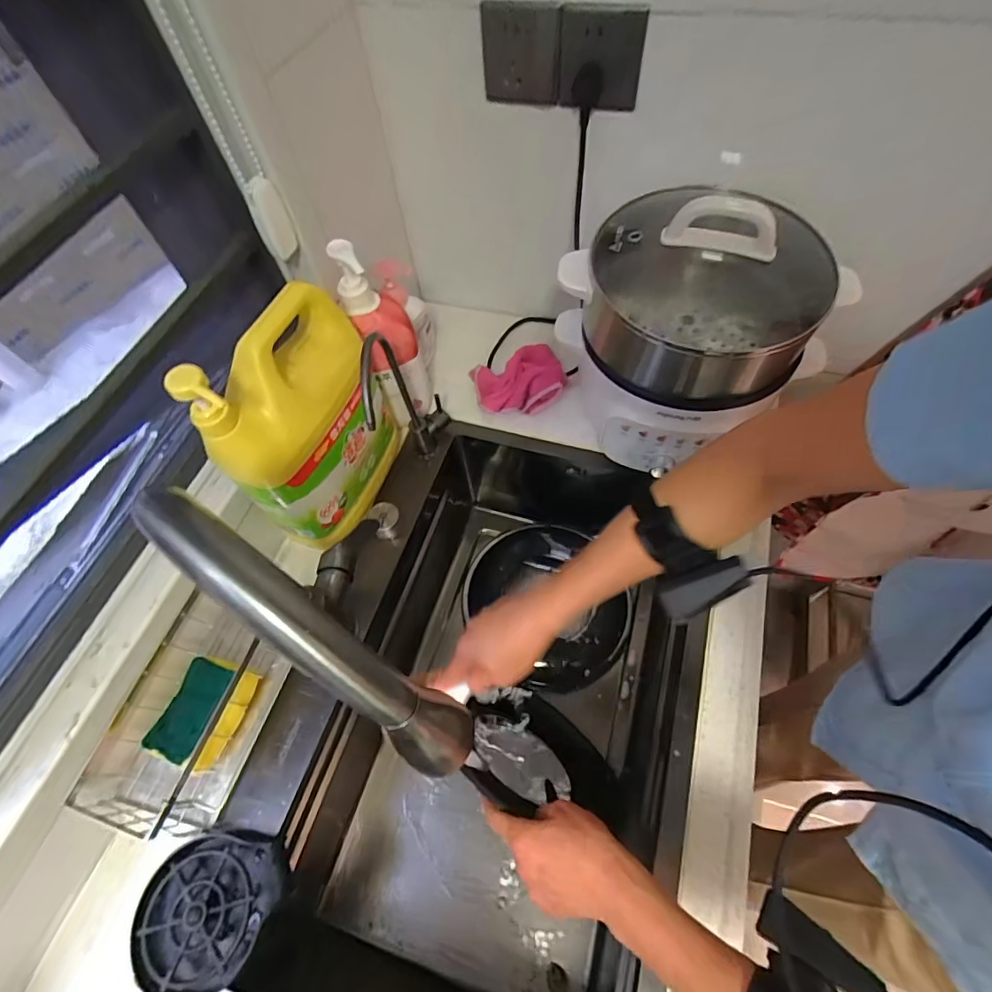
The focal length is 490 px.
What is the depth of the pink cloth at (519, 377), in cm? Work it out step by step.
Edge pixels: (478, 402), (562, 364)
Physical size: about 13.9 cm
Size in the image = sqrt((562 - 478)^2 + (402 - 364)^2) = 92 px
Distance = focal length * physical size / size in the image = 490 * 13.9 / 92 = 74.0 cm
